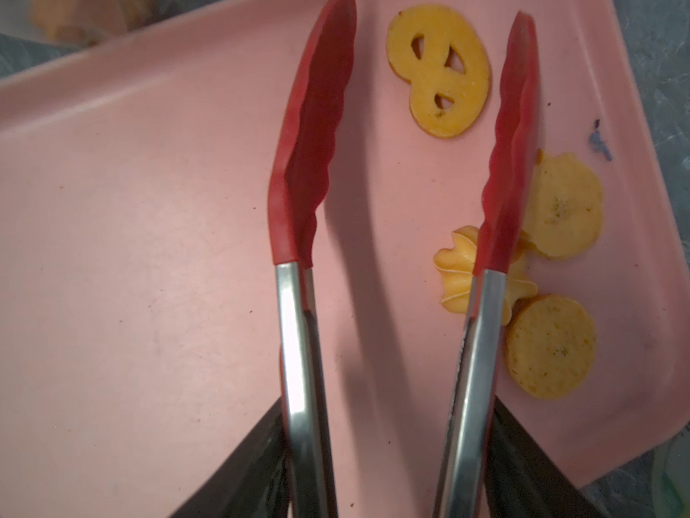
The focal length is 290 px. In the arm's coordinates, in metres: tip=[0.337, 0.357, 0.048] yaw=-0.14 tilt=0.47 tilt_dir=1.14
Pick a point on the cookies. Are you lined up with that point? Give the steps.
Cookies: pixel (439, 76)
Where the gripper would land: (380, 375)
Gap right in the image ≈ 0.021 m
Gap up in the image ≈ 0.115 m
Image right, in the arm's axes = (cos(yaw), sin(yaw)) = (cos(-0.14), sin(-0.14)) = (0.990, -0.140)
Image up, in the arm's axes = (-sin(yaw), cos(yaw)) = (0.140, 0.990)
Move = gap right * image right + gap up * image up = 0.021 * (0.990, -0.140) + 0.115 * (0.140, 0.990) = (0.037, 0.111) m
New position = tip + move = (0.337, 0.357) + (0.037, 0.111) = (0.374, 0.468) m
Distance to move = sqrt(0.037^2 + 0.111^2) = 0.117 m
Lined up (within 0.02 m)? 0.117 >= 0.02, so no
